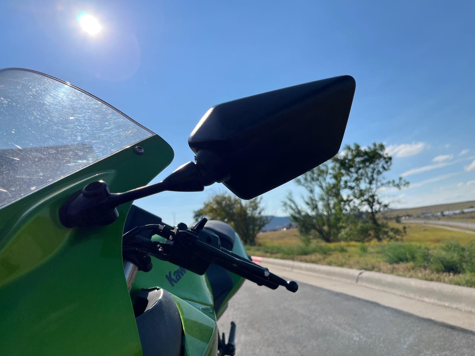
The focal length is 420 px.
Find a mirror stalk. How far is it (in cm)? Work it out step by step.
Pixel: (107, 201)
Edge pixels: (59, 216), (199, 174)
Span in the image = √((199 - 59)² + (216 - 174)²) = 146 px
Actual span ≈ 13.7 cm
Depth = focal length · actual span / span in the image = 420 · 13.7 / 146 = 39.4 cm
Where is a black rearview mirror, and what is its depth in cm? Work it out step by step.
Pixel: (242, 146)
Edge pixels: (61, 220), (351, 101)
Span in the image = √((351 - 61)² + (220 - 101)²) = 313 px
Actual span ≈ 30.6 cm
Depth = focal length · actual span / span in the image = 420 · 30.6 / 313 = 41.1 cm
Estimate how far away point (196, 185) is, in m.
0.397
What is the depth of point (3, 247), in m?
0.353
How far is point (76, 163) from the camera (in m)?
0.468
